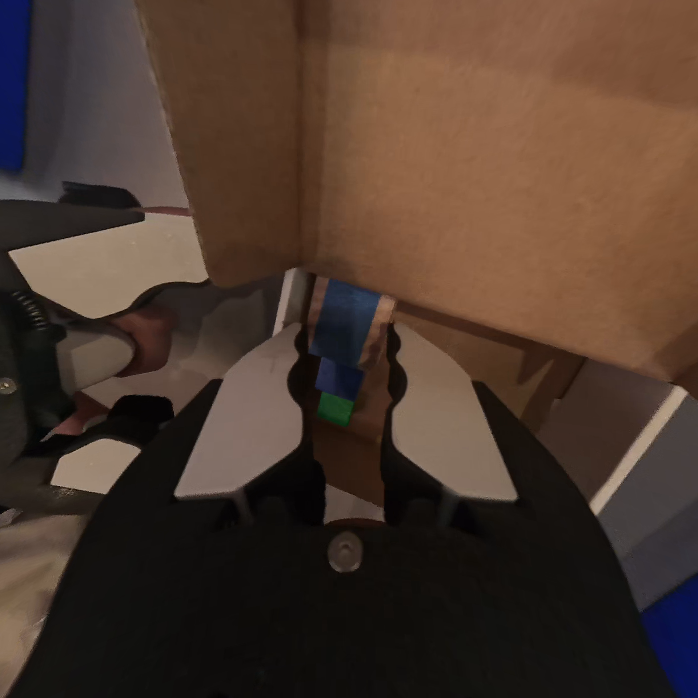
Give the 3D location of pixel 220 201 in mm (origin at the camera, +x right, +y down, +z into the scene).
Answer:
(-32, -37, 74)

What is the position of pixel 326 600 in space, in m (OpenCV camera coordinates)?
(-0.003, 0.038, 0.044)

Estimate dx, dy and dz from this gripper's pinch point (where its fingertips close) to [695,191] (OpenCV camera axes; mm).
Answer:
(82, -27, -75)

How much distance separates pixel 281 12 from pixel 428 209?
58mm

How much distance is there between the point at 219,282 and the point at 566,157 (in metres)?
0.099

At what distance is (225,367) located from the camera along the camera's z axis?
21.0cm

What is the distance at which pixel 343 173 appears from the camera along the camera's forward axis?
0.309 ft

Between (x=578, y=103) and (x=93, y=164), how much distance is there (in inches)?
10.36

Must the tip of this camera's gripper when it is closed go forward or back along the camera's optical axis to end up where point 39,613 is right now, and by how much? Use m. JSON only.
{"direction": "forward", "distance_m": 0.163}

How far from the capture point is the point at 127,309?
0.106 meters

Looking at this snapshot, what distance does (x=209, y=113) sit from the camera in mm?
60

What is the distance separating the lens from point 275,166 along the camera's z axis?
0.274ft

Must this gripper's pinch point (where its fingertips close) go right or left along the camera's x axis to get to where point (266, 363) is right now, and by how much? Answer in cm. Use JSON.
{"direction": "left", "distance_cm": 2.7}

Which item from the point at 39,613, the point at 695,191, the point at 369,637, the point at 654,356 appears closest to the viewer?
the point at 369,637

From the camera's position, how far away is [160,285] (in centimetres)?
10.8

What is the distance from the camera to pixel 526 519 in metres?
0.058

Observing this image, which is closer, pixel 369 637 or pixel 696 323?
pixel 369 637

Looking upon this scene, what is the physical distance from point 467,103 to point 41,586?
0.536m

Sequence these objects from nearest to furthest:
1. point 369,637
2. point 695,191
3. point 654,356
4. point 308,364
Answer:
point 369,637
point 695,191
point 654,356
point 308,364

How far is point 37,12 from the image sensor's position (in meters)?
0.176

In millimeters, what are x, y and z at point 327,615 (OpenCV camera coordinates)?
(-3, 39, 42)

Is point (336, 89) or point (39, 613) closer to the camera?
point (336, 89)

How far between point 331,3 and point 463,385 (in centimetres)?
10.2

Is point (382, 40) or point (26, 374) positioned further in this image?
point (26, 374)

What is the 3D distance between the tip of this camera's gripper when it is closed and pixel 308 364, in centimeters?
4.5

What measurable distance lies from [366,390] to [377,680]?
153 millimetres

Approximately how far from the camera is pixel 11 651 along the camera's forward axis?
11.46 inches
